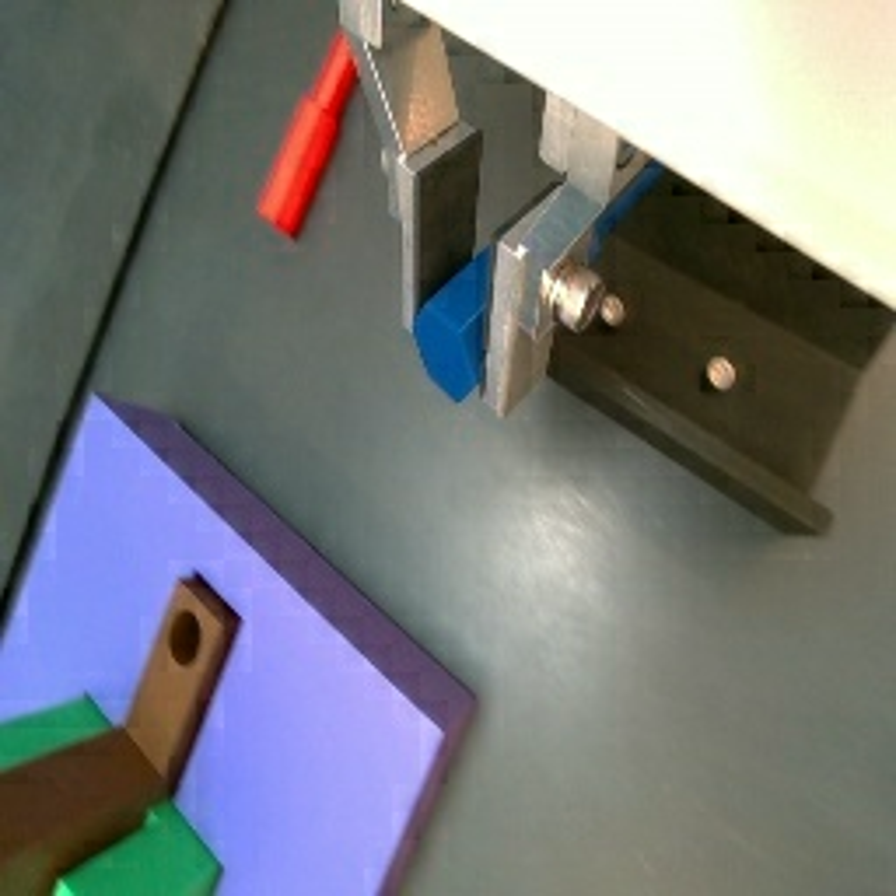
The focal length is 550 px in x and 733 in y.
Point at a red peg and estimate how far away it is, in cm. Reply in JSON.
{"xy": [302, 155], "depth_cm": 30.6}
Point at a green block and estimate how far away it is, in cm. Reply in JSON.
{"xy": [166, 855], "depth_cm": 23.4}
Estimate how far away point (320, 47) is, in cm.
33.1
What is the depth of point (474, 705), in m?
0.26
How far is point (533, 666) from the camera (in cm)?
26.0
